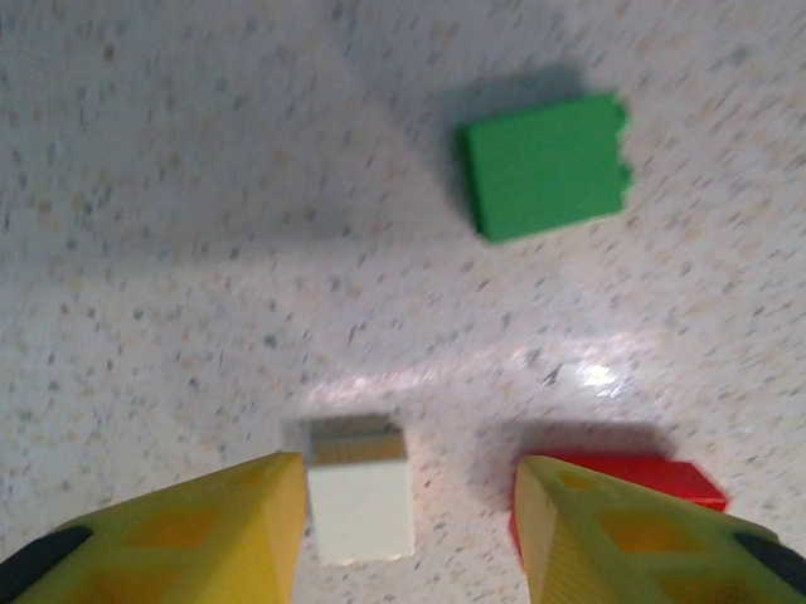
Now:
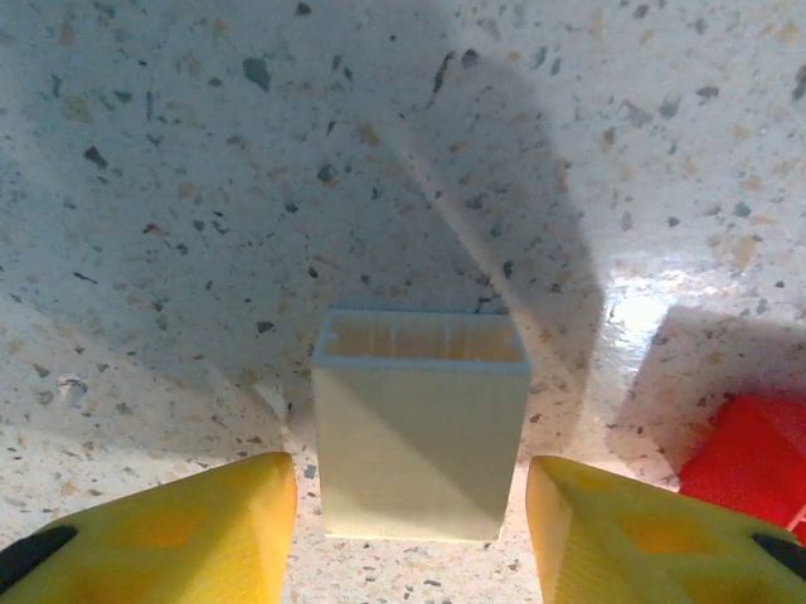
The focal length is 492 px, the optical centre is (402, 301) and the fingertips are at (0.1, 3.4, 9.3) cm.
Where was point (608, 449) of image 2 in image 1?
[471, 496]
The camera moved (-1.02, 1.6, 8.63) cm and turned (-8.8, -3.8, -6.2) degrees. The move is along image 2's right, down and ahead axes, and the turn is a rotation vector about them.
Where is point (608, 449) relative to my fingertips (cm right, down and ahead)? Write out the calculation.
Same point in image 1: (471, 496)
Lens distortion: small
With the camera's turn undone = (471, 496) rotated by (8.8, 3.8, 6.2) degrees = (484, 422)
Disparity in x = 484 − 608 = -124 px
Pixels from centre = 484 − 402 = 82 px
Depth = (focal length × move right − pixels from centre × move ahead) / disparity = (492 × (-1.02) − 82 × 8.63) / (-124) = (-501.84 − 707.66) / (-124) = -1209.5 / (-124) = 9.8 cm
Right of the camera = (x − centre x) × depth / focal length = (608 − 402) × 9.8 / 492 = 4.1 cm
Down from the camera = (y − centre y) × depth / focal length = (449 − 301) × 9.8 / 492 = 2.9 cm
Offset = (right, down, depth) − fingertips = (4.1, 2.9, 9.8) − (0.1, 3.4, 9.3) = (4.0, -0.5, 0.5) cm
Between the fingers? maybe
